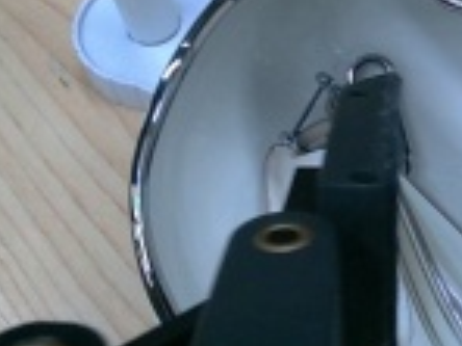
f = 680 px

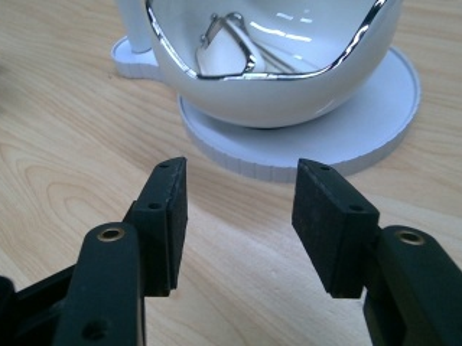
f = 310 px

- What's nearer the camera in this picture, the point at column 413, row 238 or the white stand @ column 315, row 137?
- the point at column 413, row 238
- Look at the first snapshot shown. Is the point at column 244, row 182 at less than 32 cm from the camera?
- yep
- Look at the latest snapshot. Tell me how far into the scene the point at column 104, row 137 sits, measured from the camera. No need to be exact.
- 23 cm
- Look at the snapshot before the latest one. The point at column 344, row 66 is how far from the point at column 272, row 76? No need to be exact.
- 2 cm
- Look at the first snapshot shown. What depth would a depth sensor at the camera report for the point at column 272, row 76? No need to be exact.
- 19 cm
